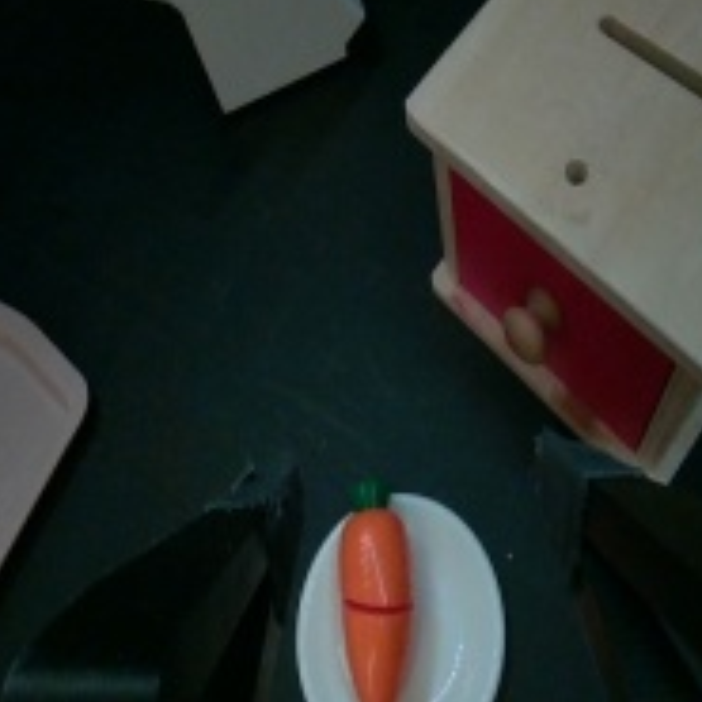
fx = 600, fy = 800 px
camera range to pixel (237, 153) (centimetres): 44
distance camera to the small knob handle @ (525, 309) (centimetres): 27
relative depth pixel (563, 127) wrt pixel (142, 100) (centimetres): -26
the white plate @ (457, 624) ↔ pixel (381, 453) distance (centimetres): 8
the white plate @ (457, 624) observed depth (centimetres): 28
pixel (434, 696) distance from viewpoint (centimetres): 27
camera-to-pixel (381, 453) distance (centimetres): 33
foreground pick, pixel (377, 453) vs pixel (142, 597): pixel (142, 597)
